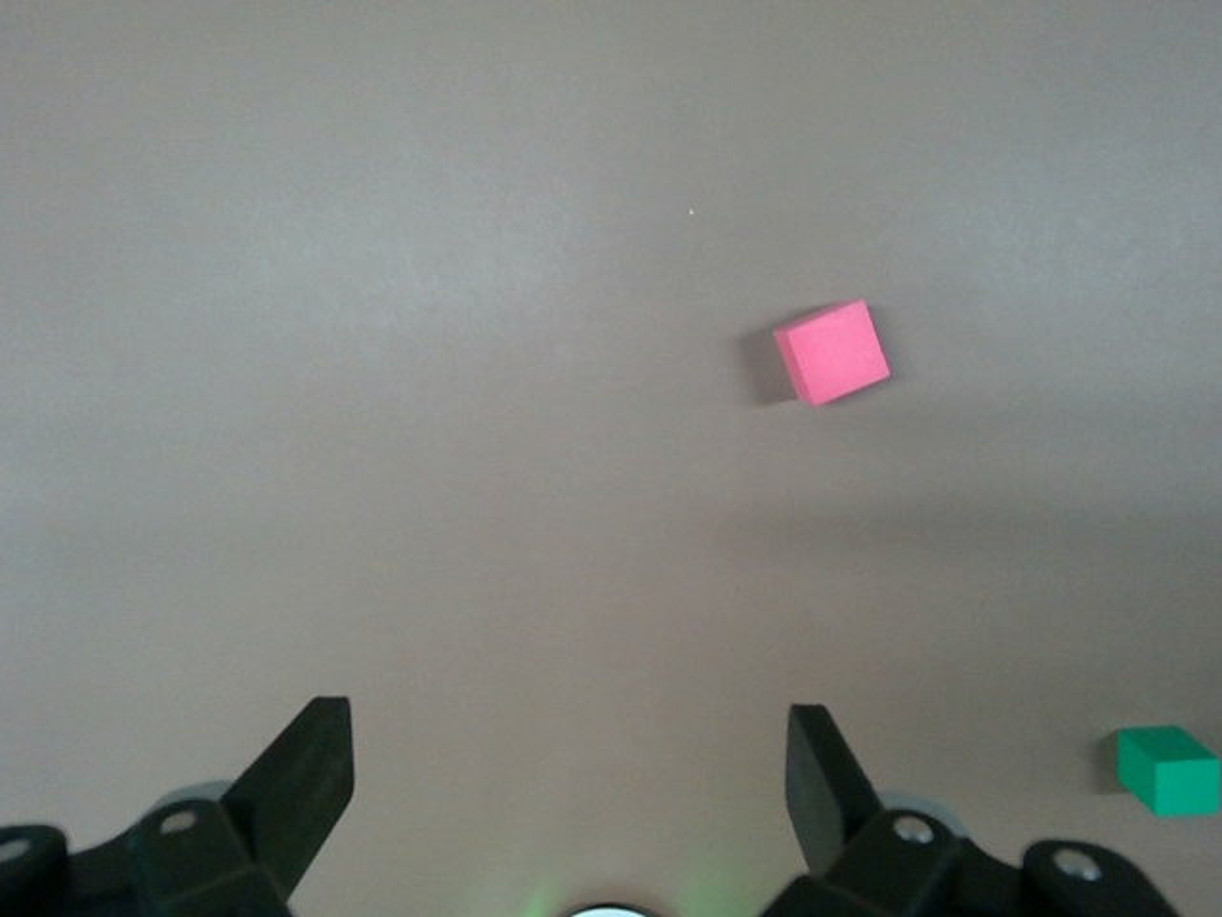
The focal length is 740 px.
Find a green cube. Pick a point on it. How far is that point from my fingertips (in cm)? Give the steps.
Where the fingertips would meet: at (570, 746), depth: about 16.4 cm
Green cube: at (1165, 770), depth: about 59.7 cm
Forward = object depth - fingertip depth = 59.7 - 16.4 = 43.3 cm
Right of the fingertips: about 45.7 cm
Down from the fingertips: about 18.5 cm
Distance = sqrt(forward^2 + right^2 + down^2) = sqrt(43.3^2 + 45.7^2 + 18.5^2) = 65.6 cm
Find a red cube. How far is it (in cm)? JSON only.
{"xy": [835, 354], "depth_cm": 53.5}
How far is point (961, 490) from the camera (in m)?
0.608
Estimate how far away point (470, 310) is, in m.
0.603
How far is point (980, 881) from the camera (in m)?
0.101
